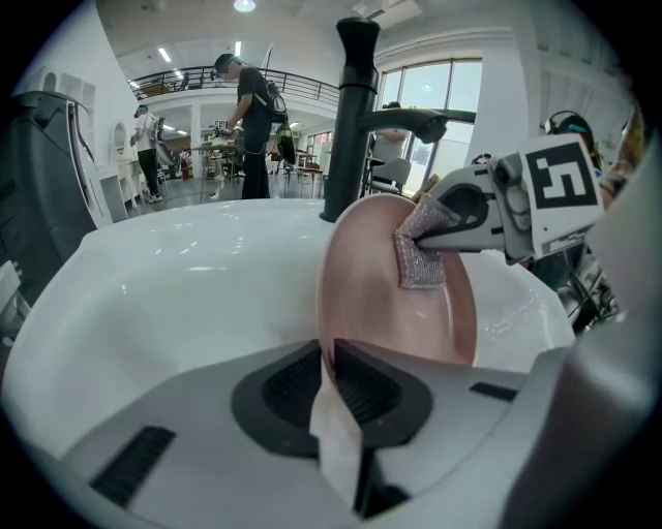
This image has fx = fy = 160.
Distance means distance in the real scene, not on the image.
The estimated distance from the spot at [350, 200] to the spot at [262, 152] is 1448 millimeters.
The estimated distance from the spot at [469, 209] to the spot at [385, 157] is 2405 millimeters.
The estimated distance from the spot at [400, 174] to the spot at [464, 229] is 1823 millimeters.
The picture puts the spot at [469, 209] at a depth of 146 millimeters.
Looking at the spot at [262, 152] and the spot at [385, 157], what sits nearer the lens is the spot at [262, 152].
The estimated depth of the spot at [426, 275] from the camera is 172 millimeters.
